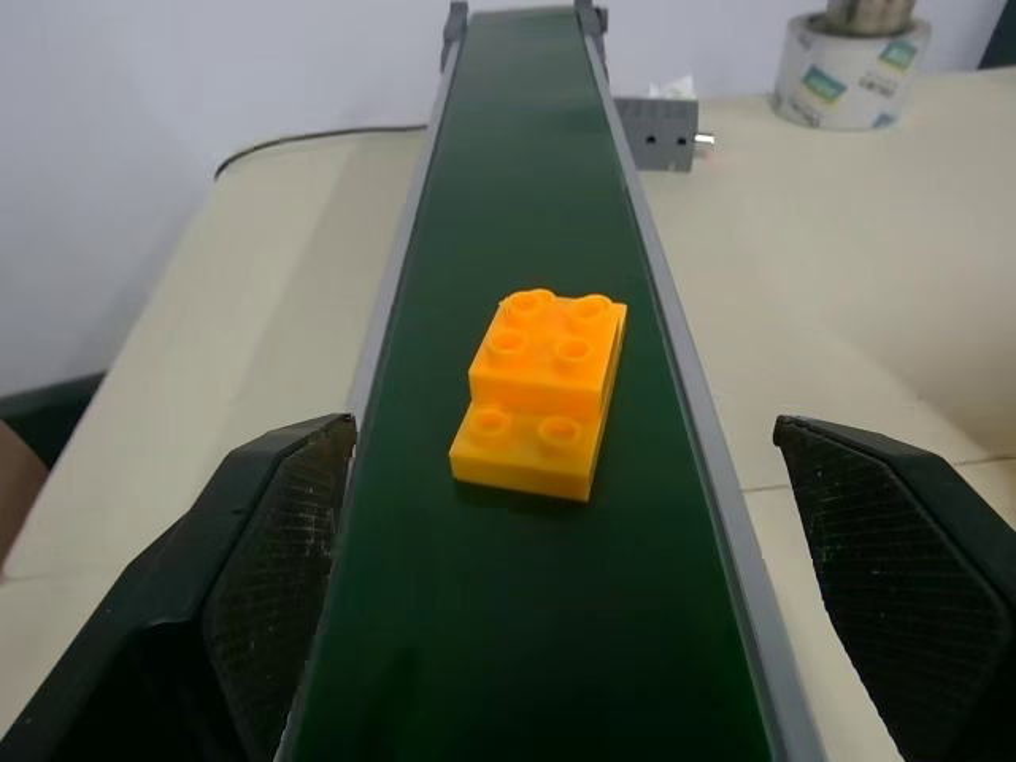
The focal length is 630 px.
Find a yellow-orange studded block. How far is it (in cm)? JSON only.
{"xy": [538, 392], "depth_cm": 13.0}
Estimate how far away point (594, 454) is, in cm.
13.0
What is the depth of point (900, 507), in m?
0.07
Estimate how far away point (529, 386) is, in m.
0.13
